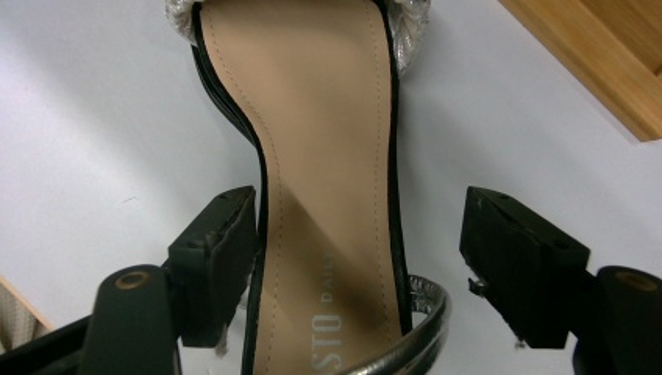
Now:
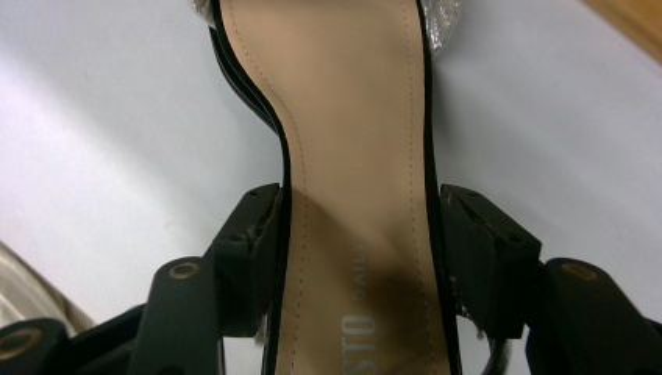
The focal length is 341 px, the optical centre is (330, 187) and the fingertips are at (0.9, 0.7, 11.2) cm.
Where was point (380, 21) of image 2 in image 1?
[351, 44]
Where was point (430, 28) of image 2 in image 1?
[397, 50]
